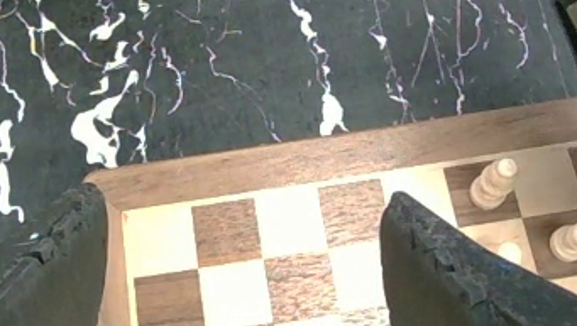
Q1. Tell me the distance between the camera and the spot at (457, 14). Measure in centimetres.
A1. 40.8 cm.

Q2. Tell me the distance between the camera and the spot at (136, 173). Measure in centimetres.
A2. 35.7 cm.

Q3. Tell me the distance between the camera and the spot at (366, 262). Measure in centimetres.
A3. 34.3 cm.

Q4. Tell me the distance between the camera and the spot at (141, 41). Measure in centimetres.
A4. 40.5 cm.

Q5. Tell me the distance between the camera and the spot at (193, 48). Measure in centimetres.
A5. 40.3 cm.

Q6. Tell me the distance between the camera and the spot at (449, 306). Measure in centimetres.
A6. 10.0 cm.

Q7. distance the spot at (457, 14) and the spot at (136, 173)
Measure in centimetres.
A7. 19.7 cm.

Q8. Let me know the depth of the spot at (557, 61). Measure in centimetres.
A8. 39.9 cm.

